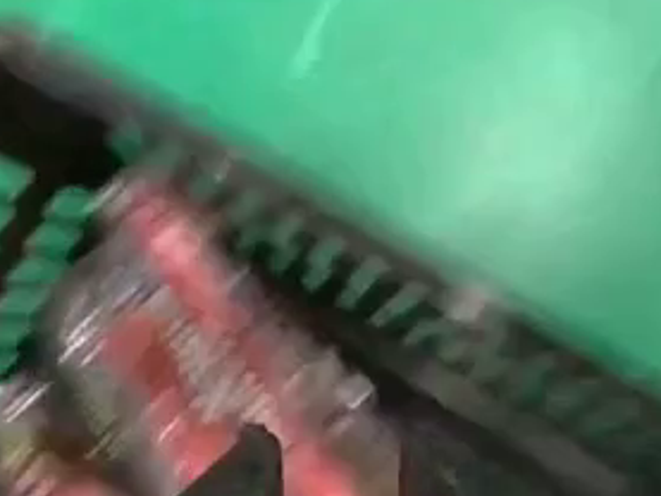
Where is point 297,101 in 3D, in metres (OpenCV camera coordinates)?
(-0.007, -0.027, 0.146)

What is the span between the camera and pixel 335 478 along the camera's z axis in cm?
13.2

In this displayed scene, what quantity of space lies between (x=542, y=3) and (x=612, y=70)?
17 millimetres

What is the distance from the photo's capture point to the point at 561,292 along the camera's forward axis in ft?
0.476

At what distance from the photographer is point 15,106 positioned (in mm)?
112

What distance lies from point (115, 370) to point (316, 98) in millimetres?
62

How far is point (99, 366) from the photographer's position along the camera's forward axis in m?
0.138

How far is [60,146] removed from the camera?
0.406 feet

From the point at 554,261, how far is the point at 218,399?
0.066m

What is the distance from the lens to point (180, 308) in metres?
0.134

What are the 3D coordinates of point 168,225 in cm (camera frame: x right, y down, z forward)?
(-2.8, -0.4, 13.4)

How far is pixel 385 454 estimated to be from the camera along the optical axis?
13.4 cm

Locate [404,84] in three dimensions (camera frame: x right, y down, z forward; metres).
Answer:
(0.013, -0.029, 0.146)

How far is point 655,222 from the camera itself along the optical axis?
0.478 ft

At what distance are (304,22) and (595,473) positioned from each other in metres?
0.098

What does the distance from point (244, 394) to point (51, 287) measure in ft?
0.138

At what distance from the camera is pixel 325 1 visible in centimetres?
14.7
